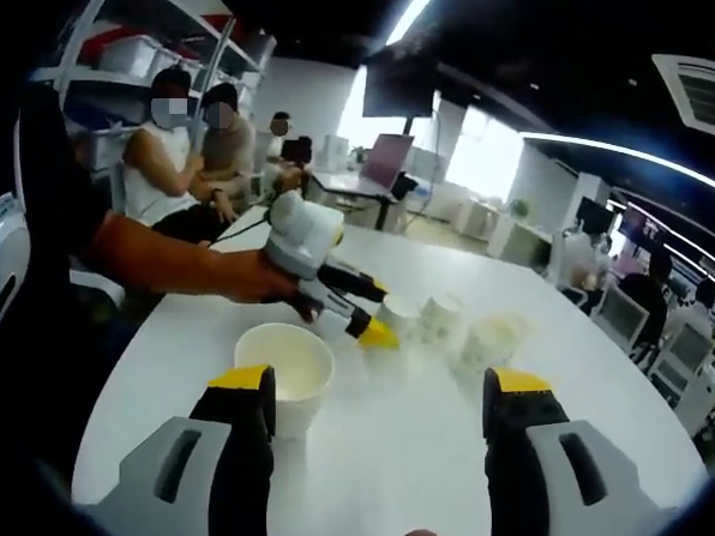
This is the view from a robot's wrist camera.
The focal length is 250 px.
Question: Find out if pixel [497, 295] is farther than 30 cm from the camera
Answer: yes

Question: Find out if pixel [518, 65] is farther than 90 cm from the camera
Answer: yes

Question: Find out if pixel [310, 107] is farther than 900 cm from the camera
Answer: no

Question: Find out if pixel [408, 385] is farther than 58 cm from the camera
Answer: no

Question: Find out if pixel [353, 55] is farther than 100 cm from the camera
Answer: yes

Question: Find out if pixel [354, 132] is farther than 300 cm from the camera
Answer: yes

